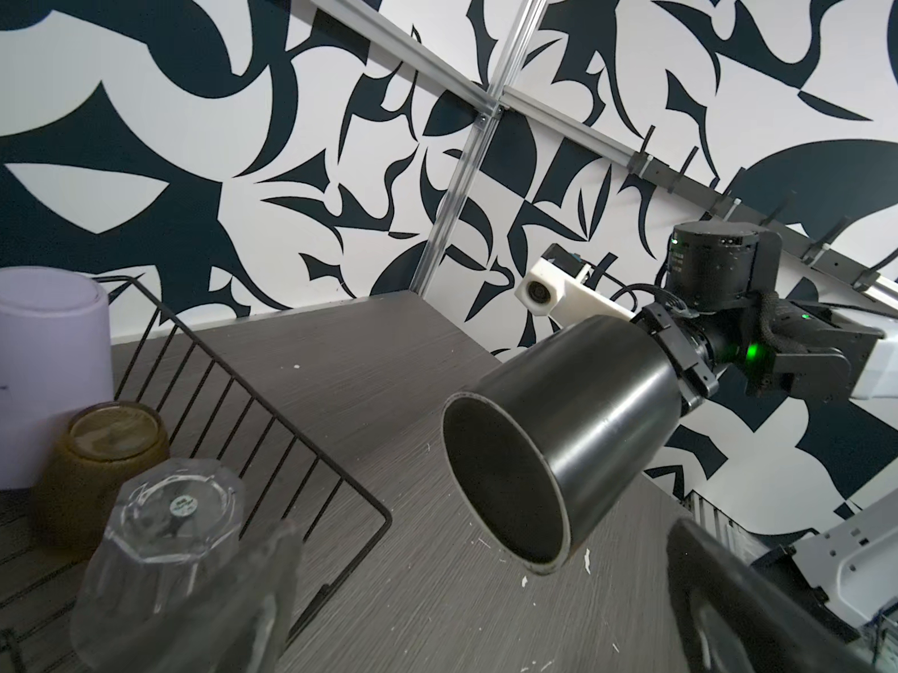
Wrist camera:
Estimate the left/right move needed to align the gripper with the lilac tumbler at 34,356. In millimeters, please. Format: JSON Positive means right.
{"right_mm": -278}
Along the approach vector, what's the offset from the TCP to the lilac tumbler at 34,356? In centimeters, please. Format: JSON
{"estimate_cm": 14.4}
